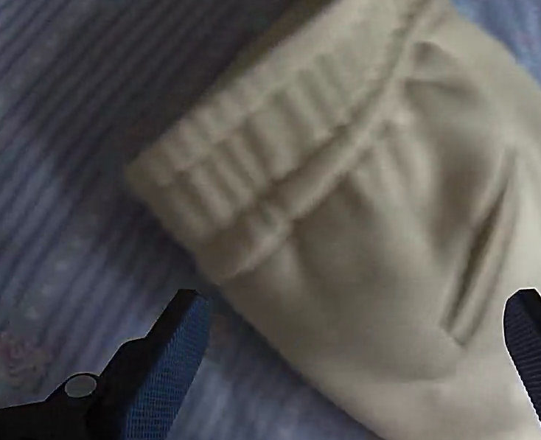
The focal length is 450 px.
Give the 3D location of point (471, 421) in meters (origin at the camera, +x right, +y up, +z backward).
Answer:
(0.088, -0.097, -0.180)

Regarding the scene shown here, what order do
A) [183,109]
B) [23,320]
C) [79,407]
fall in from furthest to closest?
[183,109], [23,320], [79,407]

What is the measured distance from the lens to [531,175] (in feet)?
0.73

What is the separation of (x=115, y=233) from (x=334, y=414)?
0.363ft

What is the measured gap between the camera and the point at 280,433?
0.17 metres

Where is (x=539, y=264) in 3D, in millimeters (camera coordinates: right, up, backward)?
(146, -28, -217)

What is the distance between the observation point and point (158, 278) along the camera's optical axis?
0.15 m

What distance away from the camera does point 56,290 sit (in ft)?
0.46

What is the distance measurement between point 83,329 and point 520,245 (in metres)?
0.20

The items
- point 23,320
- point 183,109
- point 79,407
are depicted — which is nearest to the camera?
point 79,407

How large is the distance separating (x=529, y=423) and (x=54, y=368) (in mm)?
222

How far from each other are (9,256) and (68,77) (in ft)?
0.21

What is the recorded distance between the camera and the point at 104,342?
0.469 feet

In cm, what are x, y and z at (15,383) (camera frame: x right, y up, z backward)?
(-8.8, -5.6, -12.9)

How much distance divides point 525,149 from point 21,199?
245 millimetres

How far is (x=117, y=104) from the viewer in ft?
0.50

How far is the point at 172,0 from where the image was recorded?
0.17 metres

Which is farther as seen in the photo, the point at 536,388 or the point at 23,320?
the point at 23,320

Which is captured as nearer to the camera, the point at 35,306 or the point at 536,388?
the point at 536,388

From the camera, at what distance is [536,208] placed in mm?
221

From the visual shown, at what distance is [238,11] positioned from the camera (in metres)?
0.18

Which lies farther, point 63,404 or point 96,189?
point 96,189

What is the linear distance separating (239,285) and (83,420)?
87 mm
